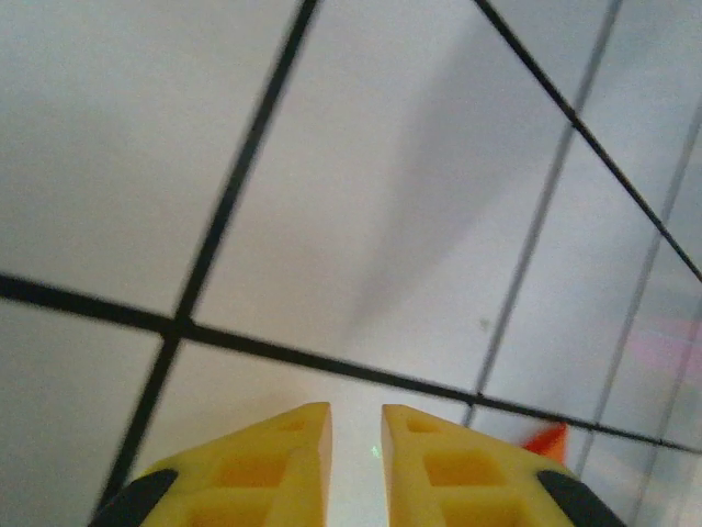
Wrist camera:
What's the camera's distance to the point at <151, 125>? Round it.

approx. 7 cm

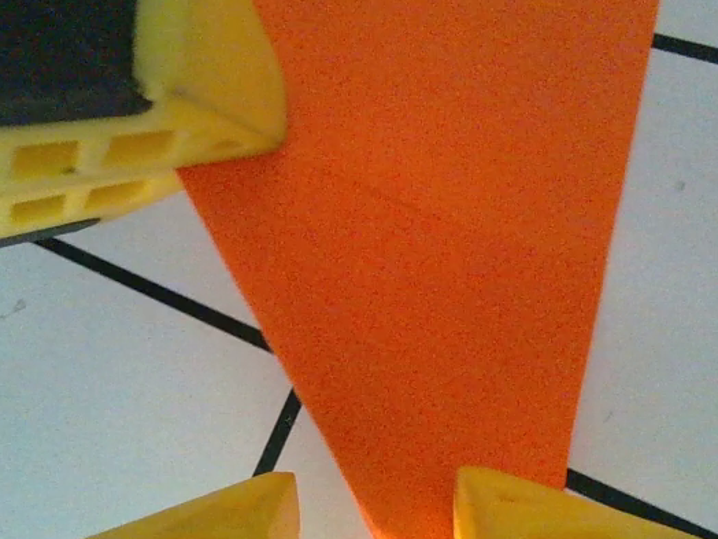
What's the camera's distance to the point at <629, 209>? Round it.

approx. 12 cm

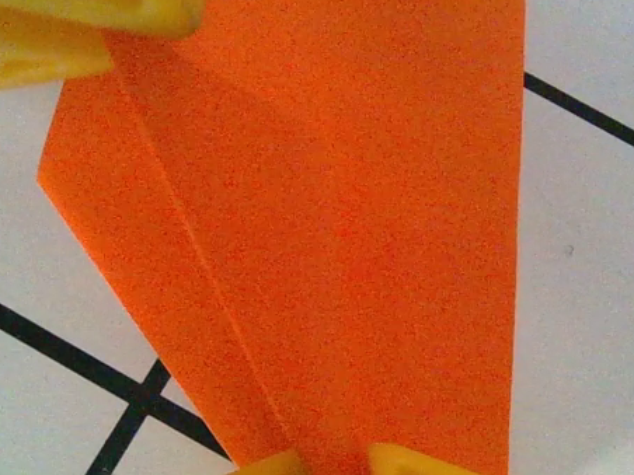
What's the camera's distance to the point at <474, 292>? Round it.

approx. 11 cm

